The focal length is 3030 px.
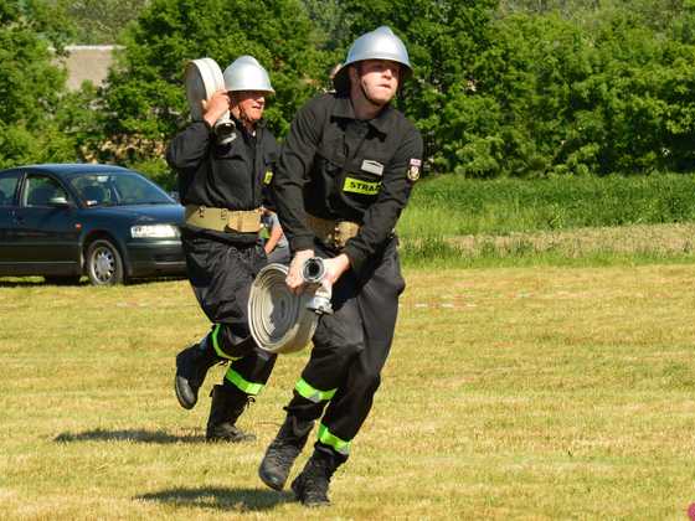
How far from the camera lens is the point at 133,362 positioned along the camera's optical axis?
27021mm

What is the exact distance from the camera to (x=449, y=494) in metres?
14.1

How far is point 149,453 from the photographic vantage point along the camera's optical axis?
16.8 metres

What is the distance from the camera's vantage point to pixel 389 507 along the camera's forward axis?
13.5 metres

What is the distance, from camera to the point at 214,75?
54.2 feet

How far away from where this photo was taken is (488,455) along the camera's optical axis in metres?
16.4

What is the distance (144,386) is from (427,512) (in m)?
11.0

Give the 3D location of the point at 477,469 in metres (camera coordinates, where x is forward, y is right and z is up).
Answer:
(15.42, 0.66, -1.07)

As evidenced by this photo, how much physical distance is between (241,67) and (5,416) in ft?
14.2

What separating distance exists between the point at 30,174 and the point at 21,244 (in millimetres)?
1284

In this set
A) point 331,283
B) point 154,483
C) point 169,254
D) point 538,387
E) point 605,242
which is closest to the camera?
point 331,283

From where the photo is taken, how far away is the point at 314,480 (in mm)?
13625

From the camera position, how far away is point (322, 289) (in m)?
12.7

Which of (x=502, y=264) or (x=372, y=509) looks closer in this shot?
(x=372, y=509)

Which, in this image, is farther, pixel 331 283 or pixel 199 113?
pixel 199 113

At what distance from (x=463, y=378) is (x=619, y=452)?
7.72 m

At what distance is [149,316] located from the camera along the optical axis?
3494cm

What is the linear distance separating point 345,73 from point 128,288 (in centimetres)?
2822

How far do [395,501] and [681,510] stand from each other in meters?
1.38

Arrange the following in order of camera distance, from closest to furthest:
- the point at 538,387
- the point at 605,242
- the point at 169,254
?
the point at 538,387, the point at 169,254, the point at 605,242

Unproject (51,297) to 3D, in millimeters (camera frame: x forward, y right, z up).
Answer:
(40425, -3954, -489)

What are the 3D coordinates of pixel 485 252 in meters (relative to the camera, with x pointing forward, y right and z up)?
(48.96, 2.24, 0.13)

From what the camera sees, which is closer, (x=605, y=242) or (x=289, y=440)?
(x=289, y=440)
